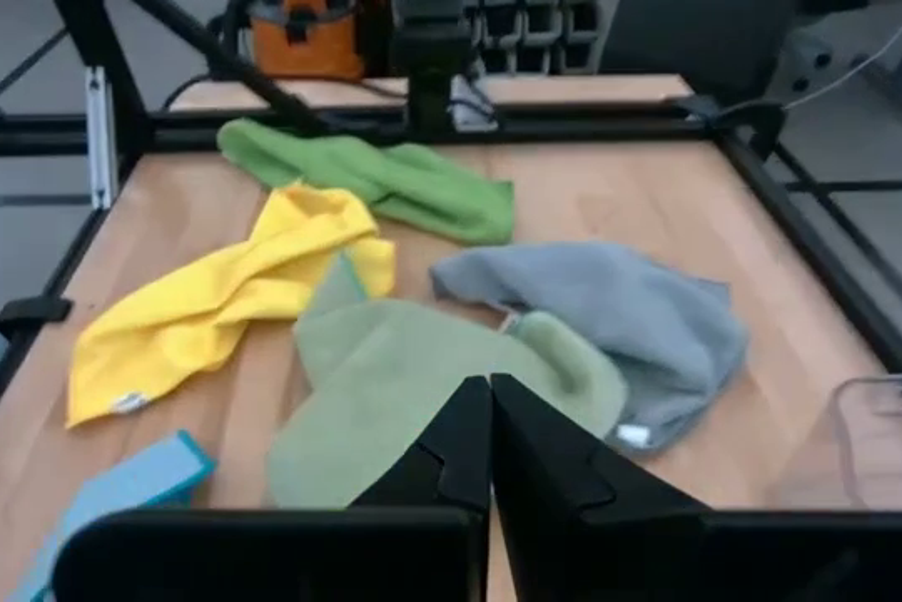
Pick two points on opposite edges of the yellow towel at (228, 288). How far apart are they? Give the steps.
Real size ≈ 27.1 cm
Edge pixels: (74, 359), (373, 222)
Apparent size = √((373 - 74)² + (359 - 222)²) = 329 px
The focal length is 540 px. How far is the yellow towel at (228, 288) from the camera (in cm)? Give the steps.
Distance = focal length × real size / apparent size = 540 × 27.1 / 329 = 44.5 cm
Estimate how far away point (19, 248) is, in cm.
173.8
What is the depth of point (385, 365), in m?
0.369
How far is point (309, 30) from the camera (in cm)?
203.4
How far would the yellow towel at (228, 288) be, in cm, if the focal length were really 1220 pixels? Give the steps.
Distance = focal length × real size / apparent size = 1220 × 27.1 / 329 = 100.5 cm
